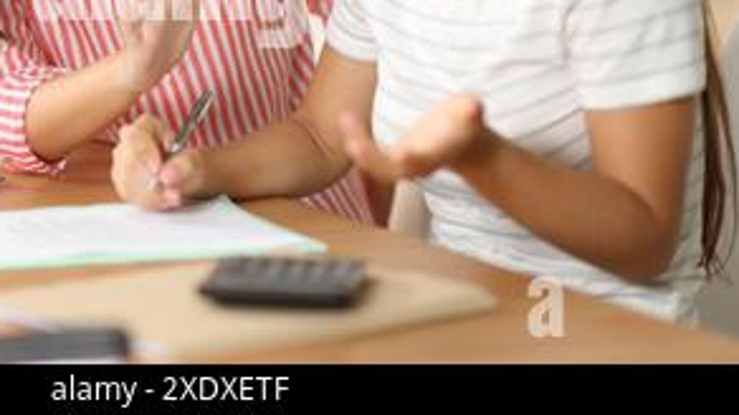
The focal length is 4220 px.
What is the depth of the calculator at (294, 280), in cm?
254.3
